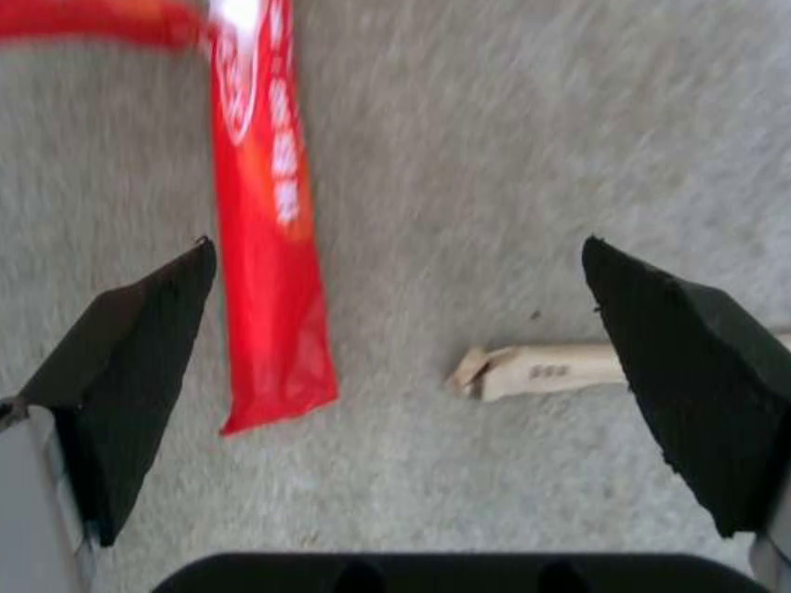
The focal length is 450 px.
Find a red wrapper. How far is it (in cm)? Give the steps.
Location: (282, 366)
Endpoints: (216, 180), (309, 177)
Span in pixels = √((309 − 216)² + (180 − 177)²) = 93 px
Real span ≈ 3.7 cm
Distance = focal length × real span ÷ span in pixels = 450 × 3.7 ÷ 93 = 17.9 cm
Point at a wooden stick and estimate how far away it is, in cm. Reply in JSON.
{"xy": [542, 368], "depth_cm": 20.7}
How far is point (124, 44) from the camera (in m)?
0.19
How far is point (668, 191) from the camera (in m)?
0.22
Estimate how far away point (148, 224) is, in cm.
20.0
